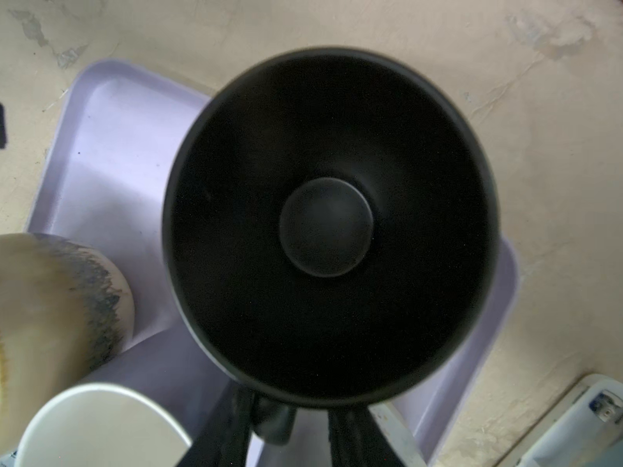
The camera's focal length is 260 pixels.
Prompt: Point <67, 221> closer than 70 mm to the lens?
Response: No.

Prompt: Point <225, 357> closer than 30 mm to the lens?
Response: No.

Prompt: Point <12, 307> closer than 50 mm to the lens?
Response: No.

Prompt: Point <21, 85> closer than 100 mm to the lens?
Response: No.

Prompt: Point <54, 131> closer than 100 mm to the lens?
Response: No.

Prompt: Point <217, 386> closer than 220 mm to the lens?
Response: Yes.

